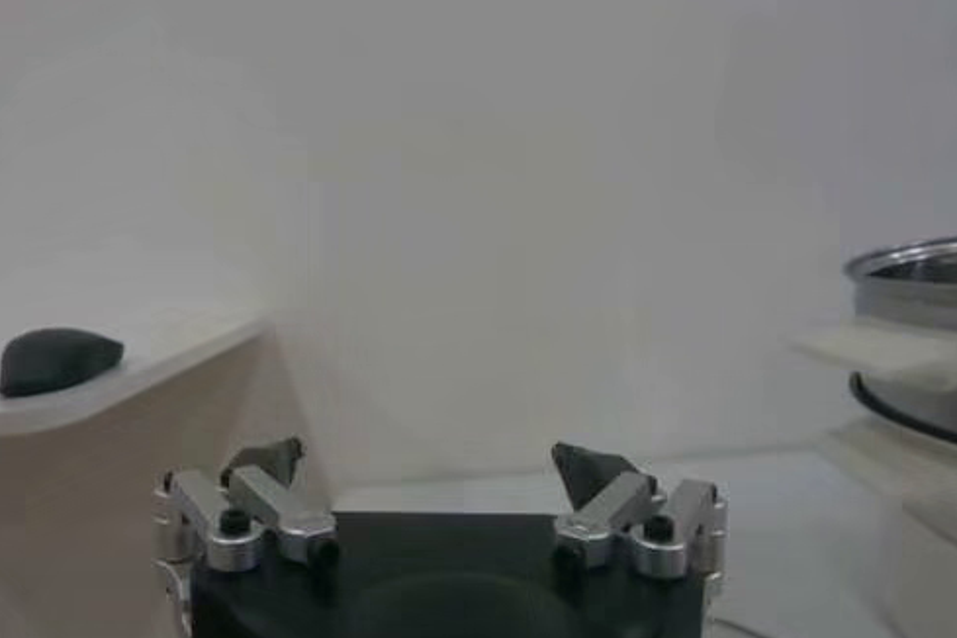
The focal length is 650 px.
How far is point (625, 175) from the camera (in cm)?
64.5
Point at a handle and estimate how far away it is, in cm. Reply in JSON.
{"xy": [934, 361], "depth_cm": 28.8}
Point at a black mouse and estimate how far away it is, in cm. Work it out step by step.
Pixel: (51, 357)
Opposite edges: (1, 369), (122, 345)
Size in pixels = sqrt((122 - 1)^2 + (369 - 345)^2) = 123 px
Actual size: about 9.0 cm
Distance from the camera = focal length * actual size / size in pixels = 650 * 9.0 / 123 = 47.6 cm
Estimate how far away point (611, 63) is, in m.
0.631
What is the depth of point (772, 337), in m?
0.645
